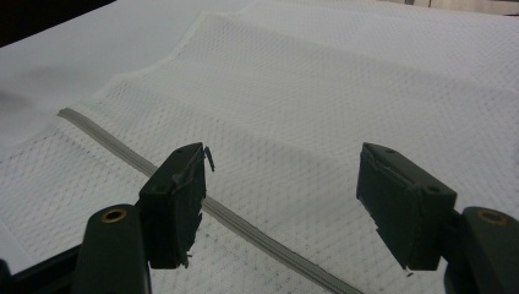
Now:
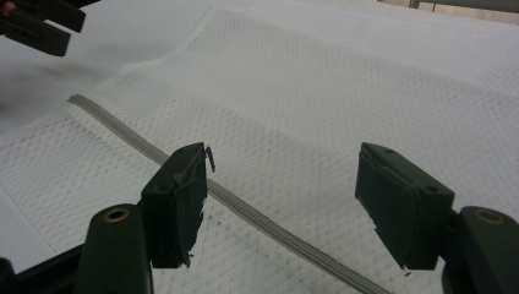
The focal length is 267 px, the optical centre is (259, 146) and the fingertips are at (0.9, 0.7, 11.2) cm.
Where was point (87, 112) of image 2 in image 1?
[76, 125]
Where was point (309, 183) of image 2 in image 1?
[298, 191]
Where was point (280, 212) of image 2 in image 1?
[270, 222]
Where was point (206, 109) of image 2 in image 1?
[194, 118]
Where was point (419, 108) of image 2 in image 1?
[411, 107]
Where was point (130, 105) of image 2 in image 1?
[119, 117]
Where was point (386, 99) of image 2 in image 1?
[377, 100]
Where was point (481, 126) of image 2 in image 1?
[475, 124]
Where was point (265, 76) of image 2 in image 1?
[254, 81]
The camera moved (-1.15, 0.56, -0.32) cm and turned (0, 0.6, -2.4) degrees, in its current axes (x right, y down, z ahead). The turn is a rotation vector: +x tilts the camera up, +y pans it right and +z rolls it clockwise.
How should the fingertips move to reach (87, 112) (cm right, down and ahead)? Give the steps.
In image 1: (76, 125)
Lens distortion: small
With the camera's turn undone = (76, 125) rotated by (0, -0.6, 2.4) degrees = (73, 117)
Parallax in x = 73 − 87 = -14 px
Pixels from centre = 73 − 259 = -186 px
Depth = (focal length × move right − pixels from centre × move ahead) ÷ parallax = (267 × (-1.15) − (-186) × (-0.32)) ÷ (-14) = (-307.05 − 59.52) ÷ (-14) = -366.57 ÷ (-14) = 26.2 cm
Right of the camera = (x − centre x) × depth ÷ focal length = (87 − 259) × 26.2 ÷ 267 = -16.9 cm
Down from the camera = (y − centre y) × depth ÷ focal length = (112 − 146) × 26.2 ÷ 267 = -3.3 cm
From the fingertips = (right, down, depth) − fingertips = (-16.9, -3.3, 26.2) − (0.9, 0.7, 11.2) = (-17.8, -4.0, 15.0) cm
Is that point where the fingertips would close? no
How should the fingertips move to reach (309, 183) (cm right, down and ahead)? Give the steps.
In image 1: (298, 191)
Lens distortion: small
With the camera's turn undone = (298, 191) rotated by (0, -0.6, 2.4) degrees = (293, 192)
Parallax in x = 293 − 309 = -16 px
Pixels from centre = 293 − 259 = 34 px
Depth = (focal length × move right − pixels from centre × move ahead) ÷ parallax = (267 × (-1.15) − 34 × (-0.32)) ÷ (-16) = (-307.05 − (-10.88)) ÷ (-16) = -296.17 ÷ (-16) = 18.5 cm
Right of the camera = (x − centre x) × depth ÷ focal length = (309 − 259) × 18.5 ÷ 267 = 3.5 cm
Down from the camera = (y − centre y) × depth ÷ focal length = (183 − 146) × 18.5 ÷ 267 = 2.6 cm
From the fingertips = (right, down, depth) − fingertips = (3.5, 2.6, 18.5) − (0.9, 0.7, 11.2) = (2.6, 1.9, 7.3) cm
Is that point where the fingertips would close? no
